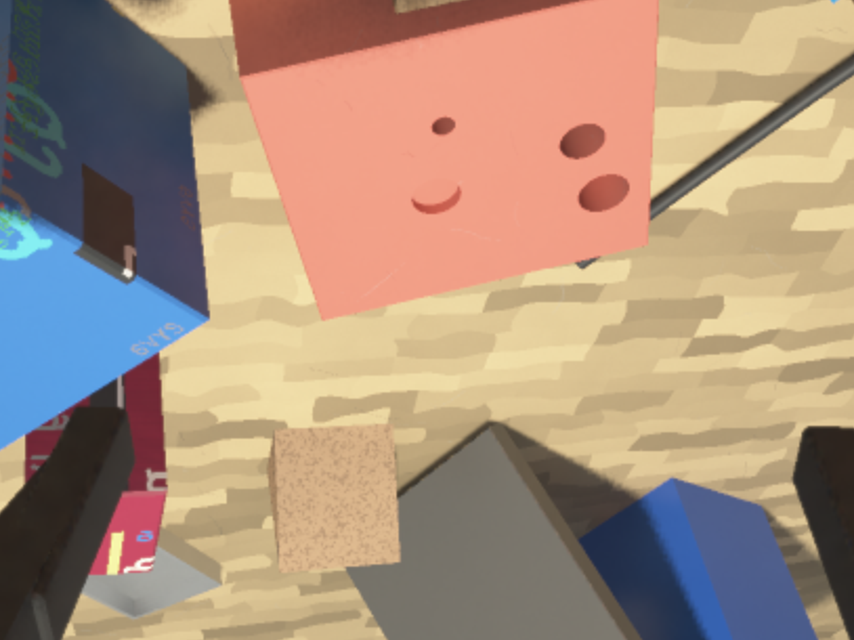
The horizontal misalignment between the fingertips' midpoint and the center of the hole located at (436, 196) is 6.6 centimeters.
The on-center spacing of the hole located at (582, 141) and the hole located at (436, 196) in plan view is 3.9 centimeters.
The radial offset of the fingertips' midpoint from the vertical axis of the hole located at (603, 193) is 9.5 centimeters.
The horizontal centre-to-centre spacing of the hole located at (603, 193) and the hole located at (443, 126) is 5.3 centimeters.
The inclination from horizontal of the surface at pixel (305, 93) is 0 degrees.
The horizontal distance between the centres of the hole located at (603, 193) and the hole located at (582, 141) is 2.1 centimeters.
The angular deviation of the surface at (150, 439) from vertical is 0 degrees.
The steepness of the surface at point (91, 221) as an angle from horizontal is 90 degrees.
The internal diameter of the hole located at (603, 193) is 1.4 centimeters.
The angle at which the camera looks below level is 37 degrees.
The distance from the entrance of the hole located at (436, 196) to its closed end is 0.3 centimeters.
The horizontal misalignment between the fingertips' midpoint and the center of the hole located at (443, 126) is 4.5 centimeters.
